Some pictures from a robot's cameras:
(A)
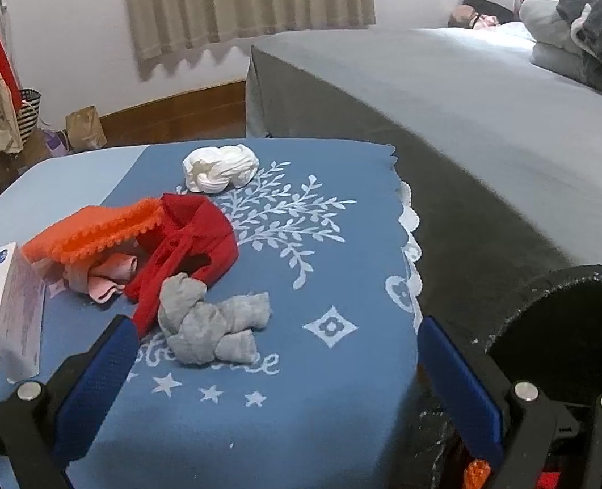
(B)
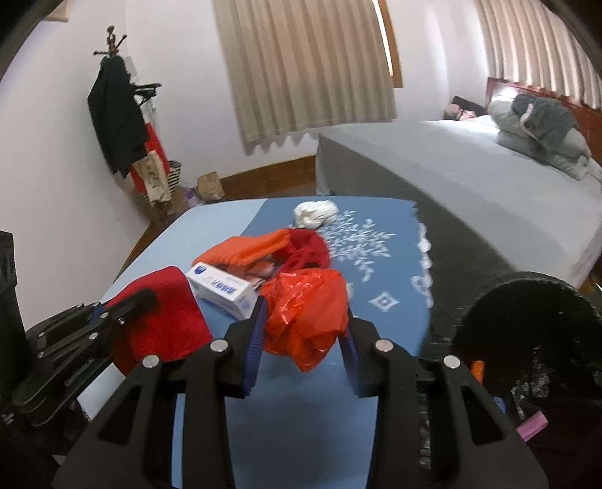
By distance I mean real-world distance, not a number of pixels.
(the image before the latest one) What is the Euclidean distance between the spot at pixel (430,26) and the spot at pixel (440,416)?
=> 2867mm.
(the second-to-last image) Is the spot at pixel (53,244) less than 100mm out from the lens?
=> No.
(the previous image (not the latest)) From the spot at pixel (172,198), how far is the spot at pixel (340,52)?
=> 1011mm.
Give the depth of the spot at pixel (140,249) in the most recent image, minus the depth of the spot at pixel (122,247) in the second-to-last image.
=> 1099mm.
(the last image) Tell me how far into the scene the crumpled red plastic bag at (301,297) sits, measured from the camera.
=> 97mm.
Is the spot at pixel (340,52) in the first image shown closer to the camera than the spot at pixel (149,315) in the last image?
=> No.
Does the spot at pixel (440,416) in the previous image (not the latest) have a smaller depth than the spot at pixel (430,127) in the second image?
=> Yes.
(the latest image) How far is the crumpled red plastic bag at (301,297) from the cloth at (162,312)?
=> 133mm.
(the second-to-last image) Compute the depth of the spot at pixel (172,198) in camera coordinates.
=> 257mm.
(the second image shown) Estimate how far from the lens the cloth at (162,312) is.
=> 157mm.
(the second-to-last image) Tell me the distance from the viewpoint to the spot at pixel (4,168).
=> 1083mm.
